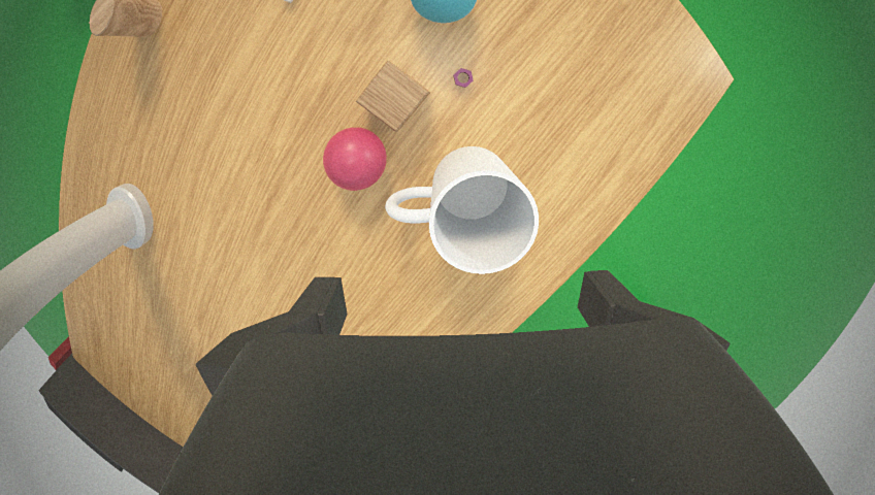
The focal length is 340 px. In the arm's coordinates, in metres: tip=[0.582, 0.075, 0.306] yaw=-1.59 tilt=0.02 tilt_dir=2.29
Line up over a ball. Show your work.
Ball: pixel (354, 159)
Going straight down, the gripper lands at: (450, 169)
Offset right in the picture: about -0.077 m
Offset up in the picture: about 0.022 m
Picture right, in the arm's axes = (cos(yaw), sin(yaw)) = (cos(-1.59), sin(-1.59)) = (-0.019, -1.000)
Picture up, in the arm's axes = (-sin(yaw), cos(yaw)) = (1.000, -0.019)
Move = offset right * picture right + offset up * picture up = -0.077 * (-0.019, -1.000) + 0.022 * (1.000, -0.019) = (0.023, 0.077) m
Target = tip + move = (0.582, 0.075) + (0.023, 0.077) = (0.605, 0.152) m
Distance to move = sqrt(0.023^2 + 0.077^2) = 0.080 m
Lined up before moving (within 0.02 m)? 0.080 >= 0.02, so no
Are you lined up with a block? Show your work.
Block: pixel (392, 96)
Going straight down, the gripper lands at: (450, 169)
Offset right in the picture: about -0.046 m
Offset up in the picture: about 0.070 m
Picture right, in the arm's axes = (cos(yaw), sin(yaw)) = (cos(-1.59), sin(-1.59)) = (-0.019, -1.000)
Picture up, in the arm's axes = (-sin(yaw), cos(yaw)) = (1.000, -0.019)
Move = offset right * picture right + offset up * picture up = -0.046 * (-0.019, -1.000) + 0.070 * (1.000, -0.019) = (0.071, 0.045) m
Target = tip + move = (0.582, 0.075) + (0.071, 0.045) = (0.653, 0.120) m
Distance to move = sqrt(0.071^2 + 0.045^2) = 0.084 m
Lined up (within 0.02 m)? 0.084 >= 0.02, so no
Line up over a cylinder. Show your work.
Cylinder: pixel (131, 24)
Going straight down, the gripper lands at: (450, 169)
Offset right in the picture: about -0.329 m
Offset up in the picture: about 0.201 m
Picture right, in the arm's axes = (cos(yaw), sin(yaw)) = (cos(-1.59), sin(-1.59)) = (-0.019, -1.000)
Picture up, in the arm's axes = (-sin(yaw), cos(yaw)) = (1.000, -0.019)
Move = offset right * picture right + offset up * picture up = -0.329 * (-0.019, -1.000) + 0.201 * (1.000, -0.019) = (0.207, 0.325) m
Target = tip + move = (0.582, 0.075) + (0.207, 0.325) = (0.789, 0.400) m
Distance to move = sqrt(0.207^2 + 0.325^2) = 0.385 m
Lined up before moving (within 0.02 m)? 0.385 >= 0.02, so no
